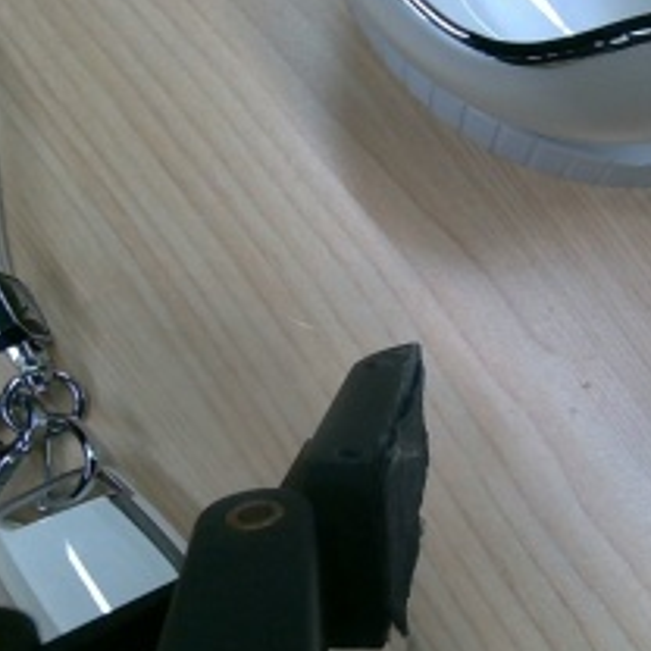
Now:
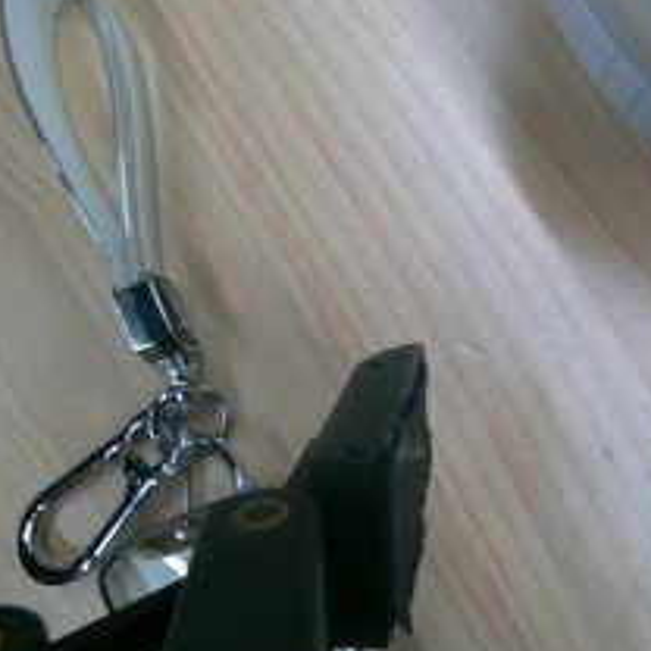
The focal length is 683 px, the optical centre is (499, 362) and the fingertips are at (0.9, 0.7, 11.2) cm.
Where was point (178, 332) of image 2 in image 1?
[25, 322]
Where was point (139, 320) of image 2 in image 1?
out of view
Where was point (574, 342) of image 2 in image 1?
[397, 309]
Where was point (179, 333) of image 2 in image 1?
[26, 323]
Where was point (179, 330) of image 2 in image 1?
[26, 320]
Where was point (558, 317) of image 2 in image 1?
[382, 288]
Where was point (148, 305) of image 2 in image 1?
out of view
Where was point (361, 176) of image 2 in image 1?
[193, 175]
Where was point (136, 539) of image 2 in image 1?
out of view
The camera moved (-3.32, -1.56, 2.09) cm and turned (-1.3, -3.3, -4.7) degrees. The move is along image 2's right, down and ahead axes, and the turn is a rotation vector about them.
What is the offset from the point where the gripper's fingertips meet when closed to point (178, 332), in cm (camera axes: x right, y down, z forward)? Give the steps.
In image 1: (25, 322)
Lens distortion: small
With the camera's turn undone = (25, 322) rotated by (1.3, 3.3, 4.7) degrees = (85, 272)
Parallax in x = 85 − 178 = -93 px
Pixels from centre = 85 − 499 = -414 px
Depth = (focal length × move right − pixels from centre × move ahead) / parallax = (683 × (-3.32) − (-414) × 2.09) / (-93) = (-2267.56 − (-865.26)) / (-93) = -1402.3 / (-93) = 15.1 cm
Right of the camera = (x − centre x) × depth / focal length = (178 − 499) × 15.1 / 683 = -7.1 cm
Down from the camera = (y − centre y) × depth / focal length = (332 − 362) × 15.1 / 683 = -0.7 cm
Offset = (right, down, depth) − fingertips = (-7.1, -0.7, 15.1) − (0.9, 0.7, 11.2) = (-8.0, -1.4, 3.9) cm
Between the fingers? no
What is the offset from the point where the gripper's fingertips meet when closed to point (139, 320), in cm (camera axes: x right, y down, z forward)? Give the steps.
In image 1: out of view, so can't triangulate
Depth by eye ≈ 14.0 cm
Right of the camera = (x − centre x) × depth / focal length = (139 − 499) × 14.0 / 683 = -7.4 cm
Down from the camera = (y − centre y) × depth / focal length = (320 − 362) × 14.0 / 683 = -0.9 cm
Offset = (right, down, depth) − fingertips = (-7.4, -0.9, 14.0) − (0.9, 0.7, 11.2) = (-8.3, -1.6, 2.8) cm
Between the fingers? no
